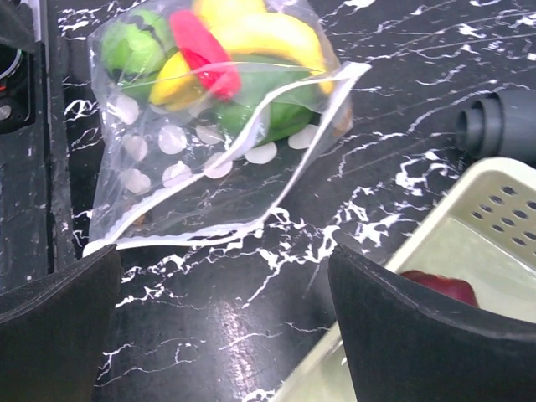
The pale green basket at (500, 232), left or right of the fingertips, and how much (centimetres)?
19.7 cm to the right
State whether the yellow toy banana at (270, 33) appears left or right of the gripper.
right
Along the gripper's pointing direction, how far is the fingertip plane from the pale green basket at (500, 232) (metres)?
0.060 m
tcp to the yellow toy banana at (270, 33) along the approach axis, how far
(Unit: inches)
8.5 in
